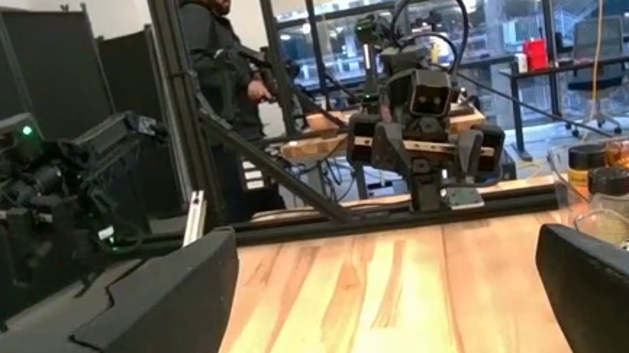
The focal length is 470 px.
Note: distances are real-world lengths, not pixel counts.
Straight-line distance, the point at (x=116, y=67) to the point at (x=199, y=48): 1.85 meters.
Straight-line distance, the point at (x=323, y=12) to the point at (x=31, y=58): 2.42 meters.
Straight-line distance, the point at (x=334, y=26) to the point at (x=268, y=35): 2.40 meters.
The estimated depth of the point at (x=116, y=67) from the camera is 3.54 meters.
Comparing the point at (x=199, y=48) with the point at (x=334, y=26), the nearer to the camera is the point at (x=199, y=48).
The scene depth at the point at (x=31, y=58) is 2.95 meters.
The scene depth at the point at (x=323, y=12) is 4.37 meters.
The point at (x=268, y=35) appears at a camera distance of 2.13 meters.
